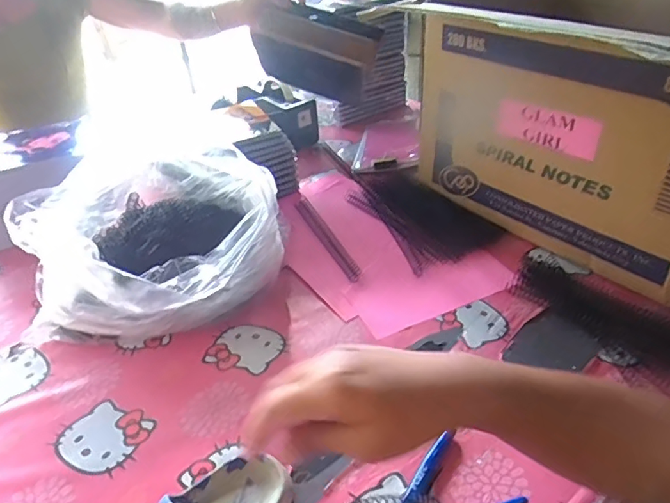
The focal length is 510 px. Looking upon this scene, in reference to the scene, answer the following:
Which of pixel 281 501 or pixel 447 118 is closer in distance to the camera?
pixel 281 501

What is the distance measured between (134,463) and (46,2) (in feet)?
3.496

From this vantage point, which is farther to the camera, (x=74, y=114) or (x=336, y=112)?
(x=74, y=114)

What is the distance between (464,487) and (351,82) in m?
0.683

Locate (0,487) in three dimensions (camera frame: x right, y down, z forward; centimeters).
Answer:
(-29.8, 21.1, 47.7)

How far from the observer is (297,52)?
2.932 feet

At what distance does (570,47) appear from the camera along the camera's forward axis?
1.804ft

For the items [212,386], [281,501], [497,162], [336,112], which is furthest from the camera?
[336,112]

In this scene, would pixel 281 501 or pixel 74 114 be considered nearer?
pixel 281 501

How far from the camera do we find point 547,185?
65.5 centimetres

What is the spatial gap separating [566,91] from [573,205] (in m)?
0.145

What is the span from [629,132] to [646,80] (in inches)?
2.22

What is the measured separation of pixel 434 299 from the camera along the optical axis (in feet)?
2.132

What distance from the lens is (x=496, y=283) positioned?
65.5 cm

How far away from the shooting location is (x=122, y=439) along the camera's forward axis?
51.0cm

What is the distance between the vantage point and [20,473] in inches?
19.16

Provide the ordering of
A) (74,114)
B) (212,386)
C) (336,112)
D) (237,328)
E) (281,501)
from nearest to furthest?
(281,501) < (212,386) < (237,328) < (336,112) < (74,114)

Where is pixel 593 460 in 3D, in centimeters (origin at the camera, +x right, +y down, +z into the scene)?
(16.5, 13.3, 32.7)

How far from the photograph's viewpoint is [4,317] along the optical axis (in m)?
0.666

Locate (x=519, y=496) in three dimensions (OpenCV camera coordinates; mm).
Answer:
(157, 207, 437)

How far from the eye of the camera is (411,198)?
0.849 m

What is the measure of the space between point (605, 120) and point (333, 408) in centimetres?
47.9

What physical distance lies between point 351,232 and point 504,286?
0.769ft
